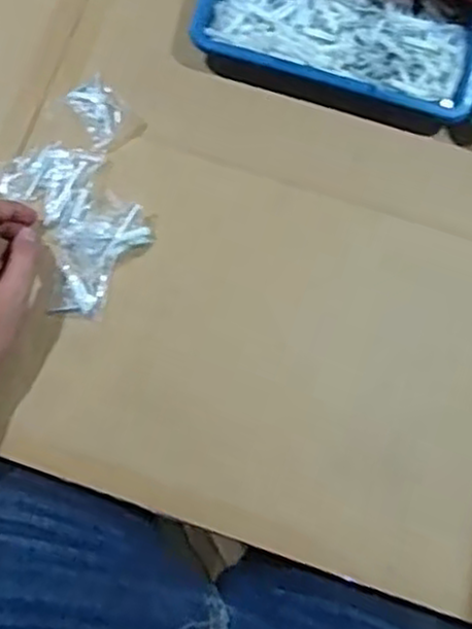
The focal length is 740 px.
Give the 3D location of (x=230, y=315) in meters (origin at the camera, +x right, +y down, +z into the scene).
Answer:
(-0.006, -0.002, 0.605)

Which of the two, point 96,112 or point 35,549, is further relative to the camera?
point 96,112

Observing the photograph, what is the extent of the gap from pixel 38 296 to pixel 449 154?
1.162 feet

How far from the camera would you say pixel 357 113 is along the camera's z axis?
611mm

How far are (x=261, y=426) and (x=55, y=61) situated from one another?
34.8 centimetres

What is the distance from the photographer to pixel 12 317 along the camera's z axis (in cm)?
51.4

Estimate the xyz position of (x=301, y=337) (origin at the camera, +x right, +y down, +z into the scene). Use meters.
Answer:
(0.051, 0.015, 0.608)

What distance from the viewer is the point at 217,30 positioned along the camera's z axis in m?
0.591

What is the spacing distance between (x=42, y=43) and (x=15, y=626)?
0.438 metres

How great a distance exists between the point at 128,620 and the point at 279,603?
0.115m

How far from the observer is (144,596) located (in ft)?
1.636

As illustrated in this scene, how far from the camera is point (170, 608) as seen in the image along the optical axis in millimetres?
496

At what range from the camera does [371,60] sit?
59.9 cm

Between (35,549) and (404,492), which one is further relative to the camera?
(404,492)

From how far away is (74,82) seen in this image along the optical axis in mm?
595

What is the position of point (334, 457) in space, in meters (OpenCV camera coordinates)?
(0.074, 0.105, 0.597)

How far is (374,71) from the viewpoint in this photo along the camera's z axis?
600 mm

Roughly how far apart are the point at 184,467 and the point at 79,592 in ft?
0.433

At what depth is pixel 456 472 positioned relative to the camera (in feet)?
1.874

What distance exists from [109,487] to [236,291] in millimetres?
178
